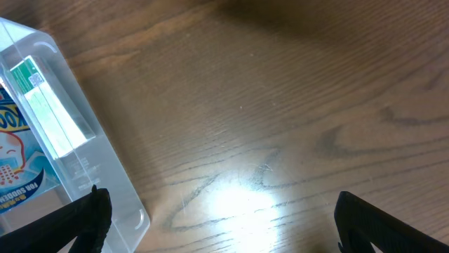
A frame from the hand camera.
<question>TCP to the container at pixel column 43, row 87, side/vertical/depth components? Answer in a sentence.</question>
<answer>Expressed in the hand's own frame, the displacement to the container is 21.6 cm to the left, 0.1 cm up and 19.1 cm forward.</answer>
